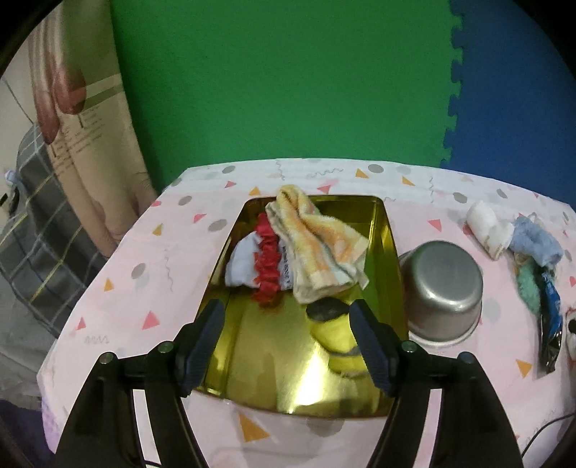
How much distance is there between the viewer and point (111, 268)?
311 mm

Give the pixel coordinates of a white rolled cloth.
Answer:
(488, 227)

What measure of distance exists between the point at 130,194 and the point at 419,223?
637 mm

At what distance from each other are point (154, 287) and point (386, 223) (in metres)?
0.307

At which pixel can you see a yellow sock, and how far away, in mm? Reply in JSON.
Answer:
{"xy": [338, 338], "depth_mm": 161}

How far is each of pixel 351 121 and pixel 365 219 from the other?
22.8 cm

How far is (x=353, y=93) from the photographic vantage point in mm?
333

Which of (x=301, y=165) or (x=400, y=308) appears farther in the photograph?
(x=301, y=165)

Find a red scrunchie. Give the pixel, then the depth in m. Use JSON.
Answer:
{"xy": [266, 266], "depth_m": 0.236}

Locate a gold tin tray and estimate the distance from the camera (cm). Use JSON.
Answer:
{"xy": [392, 252], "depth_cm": 19.6}

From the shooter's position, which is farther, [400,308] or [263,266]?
[263,266]

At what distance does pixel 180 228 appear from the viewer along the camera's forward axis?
0.350 m

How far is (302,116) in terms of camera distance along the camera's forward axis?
392 millimetres

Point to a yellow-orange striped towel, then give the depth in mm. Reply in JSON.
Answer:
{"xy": [317, 245], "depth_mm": 216}

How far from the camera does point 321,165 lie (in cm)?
41.9

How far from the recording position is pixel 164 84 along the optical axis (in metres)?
0.384

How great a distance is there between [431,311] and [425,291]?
0.066 feet

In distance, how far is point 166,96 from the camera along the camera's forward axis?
40.9cm

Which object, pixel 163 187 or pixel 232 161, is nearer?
pixel 232 161

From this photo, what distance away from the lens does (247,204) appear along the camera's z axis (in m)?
0.287

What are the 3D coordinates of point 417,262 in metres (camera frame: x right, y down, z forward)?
(0.129, 0.018, 0.192)

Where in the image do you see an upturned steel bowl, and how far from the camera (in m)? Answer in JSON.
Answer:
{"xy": [443, 288], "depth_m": 0.166}

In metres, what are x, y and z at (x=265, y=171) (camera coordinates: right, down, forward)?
(-0.044, -0.149, 0.434)
